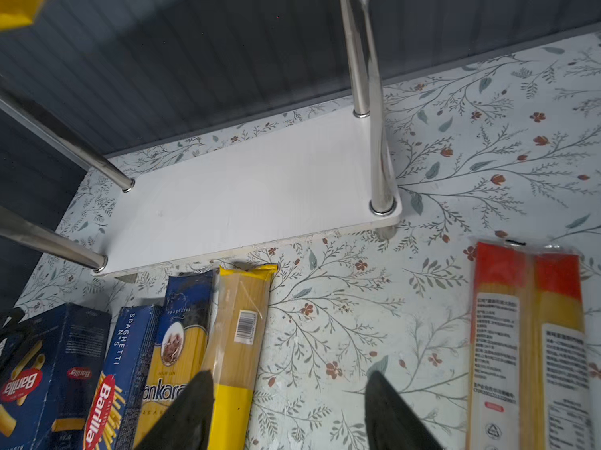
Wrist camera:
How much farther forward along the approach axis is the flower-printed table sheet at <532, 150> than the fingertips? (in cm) The approach-axis offset between the TCP and the flower-printed table sheet at <532, 150> is 28.8 centimetres.
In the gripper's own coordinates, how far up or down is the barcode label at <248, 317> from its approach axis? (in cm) The up/down offset of the barcode label at <248, 317> from the tool axis, in the gripper's own frame, is 16.2 centimetres down.
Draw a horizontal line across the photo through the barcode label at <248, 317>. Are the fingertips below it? Yes.
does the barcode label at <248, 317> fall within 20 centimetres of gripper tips No.
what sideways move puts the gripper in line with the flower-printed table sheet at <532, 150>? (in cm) The TCP must translate sideways to align with the flower-printed table sheet at <532, 150>, by 31.9 centimetres right.
